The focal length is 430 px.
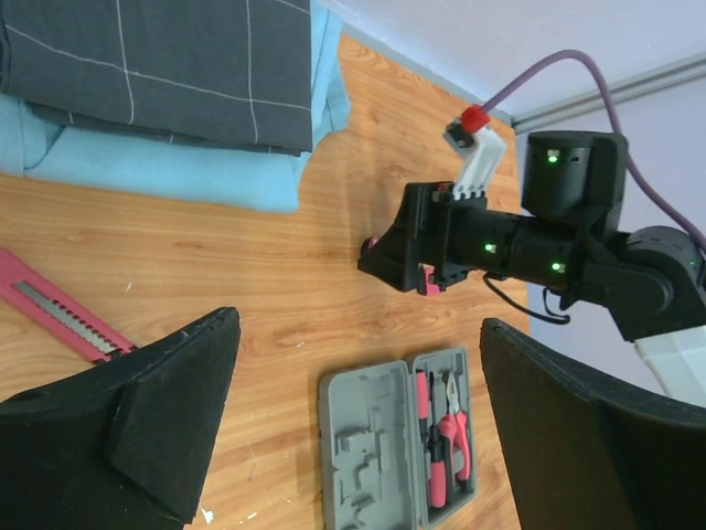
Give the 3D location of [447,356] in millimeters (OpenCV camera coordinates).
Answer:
(114, 114, 564)

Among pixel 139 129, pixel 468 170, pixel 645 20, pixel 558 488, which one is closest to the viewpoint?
pixel 558 488

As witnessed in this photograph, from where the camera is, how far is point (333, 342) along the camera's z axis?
45.0 cm

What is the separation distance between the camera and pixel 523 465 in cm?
10.8

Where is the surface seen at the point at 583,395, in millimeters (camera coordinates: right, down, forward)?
(42, 24, 81)

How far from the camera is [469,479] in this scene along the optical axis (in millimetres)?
570

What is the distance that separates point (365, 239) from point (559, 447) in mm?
418

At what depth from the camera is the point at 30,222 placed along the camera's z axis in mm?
275

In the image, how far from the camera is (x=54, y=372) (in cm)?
27.7

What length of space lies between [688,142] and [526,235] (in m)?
0.54

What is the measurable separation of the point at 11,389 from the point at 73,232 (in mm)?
105

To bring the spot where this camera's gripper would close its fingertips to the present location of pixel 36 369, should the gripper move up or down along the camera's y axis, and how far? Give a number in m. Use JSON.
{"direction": "down", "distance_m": 0.045}

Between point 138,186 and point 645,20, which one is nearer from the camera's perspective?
point 138,186

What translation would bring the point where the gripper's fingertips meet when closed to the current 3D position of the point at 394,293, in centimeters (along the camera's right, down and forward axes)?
(4.3, 1.1, 37.8)

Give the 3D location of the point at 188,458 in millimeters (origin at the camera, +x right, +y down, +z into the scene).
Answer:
(-44, 48, 109)

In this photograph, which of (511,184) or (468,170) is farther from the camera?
(511,184)

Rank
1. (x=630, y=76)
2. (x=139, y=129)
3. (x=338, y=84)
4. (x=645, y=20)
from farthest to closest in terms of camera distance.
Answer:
(x=630, y=76), (x=645, y=20), (x=338, y=84), (x=139, y=129)

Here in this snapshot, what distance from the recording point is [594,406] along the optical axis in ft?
0.25

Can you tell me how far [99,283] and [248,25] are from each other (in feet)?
0.76

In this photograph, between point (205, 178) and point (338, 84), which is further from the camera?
point (338, 84)

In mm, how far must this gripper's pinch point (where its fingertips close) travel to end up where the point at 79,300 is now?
237

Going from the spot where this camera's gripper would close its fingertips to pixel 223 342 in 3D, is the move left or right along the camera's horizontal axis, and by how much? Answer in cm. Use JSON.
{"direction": "left", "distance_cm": 4.2}

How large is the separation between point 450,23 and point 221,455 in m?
0.55

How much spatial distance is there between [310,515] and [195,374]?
14.25 inches

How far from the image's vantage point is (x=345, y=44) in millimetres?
504

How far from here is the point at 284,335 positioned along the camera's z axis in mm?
407

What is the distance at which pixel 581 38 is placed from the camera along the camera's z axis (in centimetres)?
59.3
